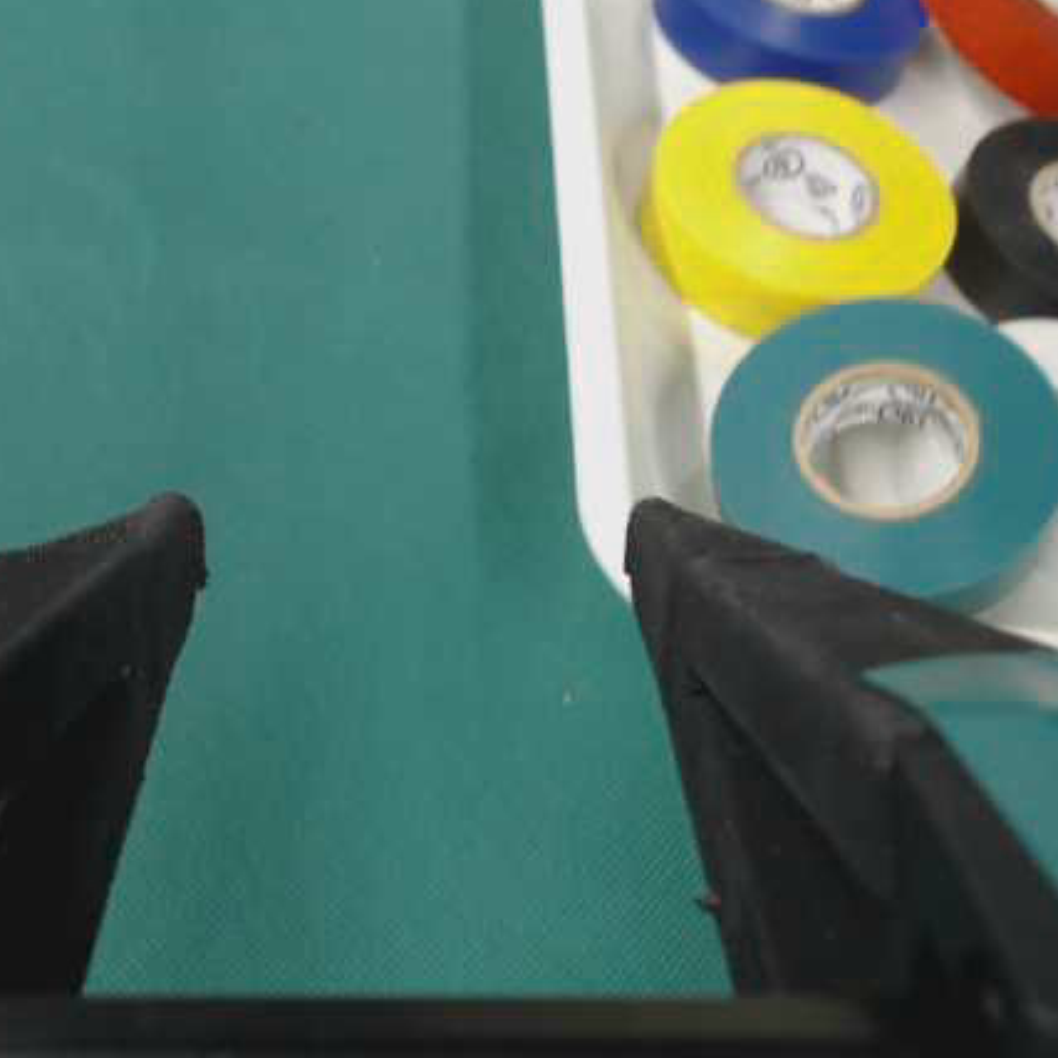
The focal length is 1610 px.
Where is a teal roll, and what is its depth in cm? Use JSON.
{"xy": [888, 437], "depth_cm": 35.4}
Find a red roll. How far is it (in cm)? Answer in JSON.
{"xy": [1031, 6], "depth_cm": 42.4}
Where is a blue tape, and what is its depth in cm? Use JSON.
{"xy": [799, 23], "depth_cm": 42.2}
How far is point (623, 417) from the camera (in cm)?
30.8
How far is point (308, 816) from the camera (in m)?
0.293
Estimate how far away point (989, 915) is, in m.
0.078
